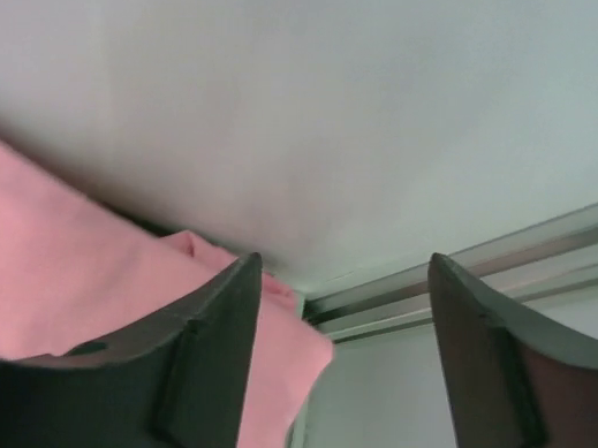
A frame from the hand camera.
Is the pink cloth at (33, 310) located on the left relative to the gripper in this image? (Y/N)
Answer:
Y.
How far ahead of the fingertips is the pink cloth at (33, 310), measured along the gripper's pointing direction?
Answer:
0.4 inches.
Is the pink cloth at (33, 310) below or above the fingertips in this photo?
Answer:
Below.
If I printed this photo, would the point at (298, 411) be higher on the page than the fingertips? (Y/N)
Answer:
N.
